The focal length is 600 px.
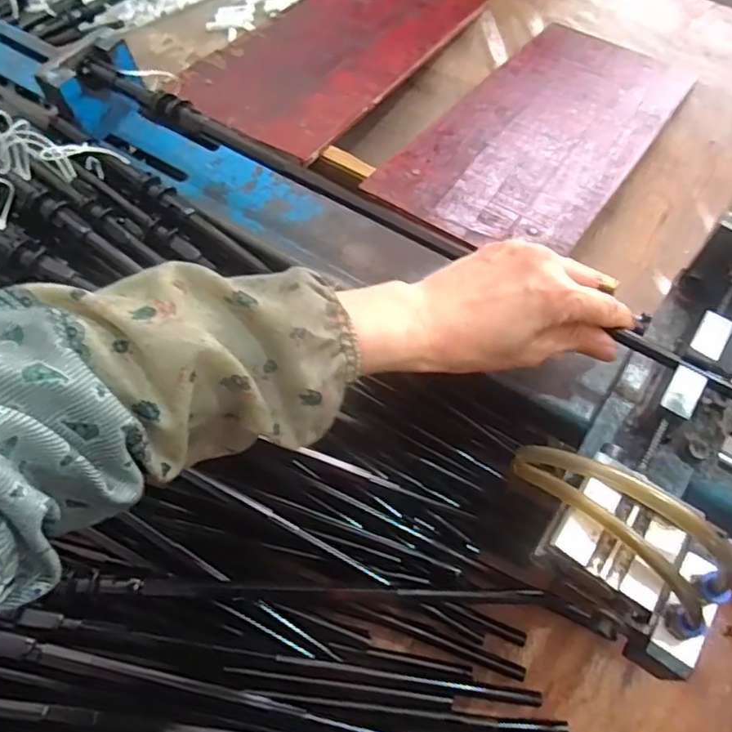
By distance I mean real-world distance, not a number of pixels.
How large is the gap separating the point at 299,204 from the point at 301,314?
0.226 meters

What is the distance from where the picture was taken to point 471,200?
18.78 inches

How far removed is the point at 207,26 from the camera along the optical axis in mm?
699

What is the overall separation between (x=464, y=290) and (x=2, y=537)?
8.97 inches

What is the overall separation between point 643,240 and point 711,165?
0.117 meters

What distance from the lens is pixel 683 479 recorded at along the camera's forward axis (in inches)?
13.55

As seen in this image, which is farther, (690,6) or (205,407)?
(690,6)

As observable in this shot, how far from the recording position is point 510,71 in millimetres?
599

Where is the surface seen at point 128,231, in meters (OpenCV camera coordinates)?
(-0.179, -0.102, 0.459)

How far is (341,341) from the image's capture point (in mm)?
287

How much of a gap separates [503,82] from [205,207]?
325 millimetres

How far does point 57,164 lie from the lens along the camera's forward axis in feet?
1.508

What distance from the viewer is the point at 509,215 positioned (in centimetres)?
47.0

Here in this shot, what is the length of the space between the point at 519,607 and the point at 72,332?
32.5 centimetres

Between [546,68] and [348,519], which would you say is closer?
[348,519]

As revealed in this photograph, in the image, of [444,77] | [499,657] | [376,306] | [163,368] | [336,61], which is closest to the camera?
[163,368]

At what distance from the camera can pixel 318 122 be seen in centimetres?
52.9

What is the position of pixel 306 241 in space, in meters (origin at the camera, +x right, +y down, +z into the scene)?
(-0.044, -0.094, 0.453)

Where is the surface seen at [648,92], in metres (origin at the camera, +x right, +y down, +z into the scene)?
(0.286, -0.277, 0.591)

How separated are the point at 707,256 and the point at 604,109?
0.264m

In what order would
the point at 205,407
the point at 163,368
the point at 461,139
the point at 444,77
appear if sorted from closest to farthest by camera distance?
the point at 163,368
the point at 205,407
the point at 461,139
the point at 444,77

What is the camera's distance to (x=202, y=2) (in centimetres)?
71.4

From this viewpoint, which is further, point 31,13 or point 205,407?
point 31,13
